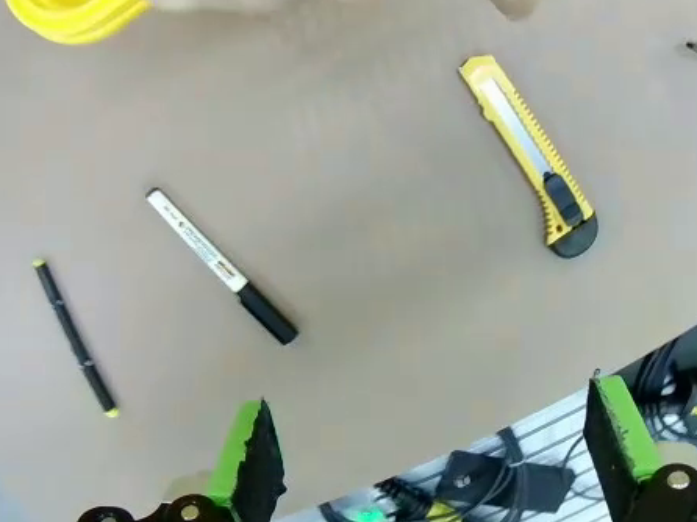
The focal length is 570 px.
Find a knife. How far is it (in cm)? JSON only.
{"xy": [530, 153], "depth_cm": 35.1}
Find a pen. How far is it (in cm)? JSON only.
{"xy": [74, 338], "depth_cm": 37.6}
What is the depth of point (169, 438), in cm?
40.3
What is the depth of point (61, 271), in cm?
36.8
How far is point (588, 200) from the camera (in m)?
0.363
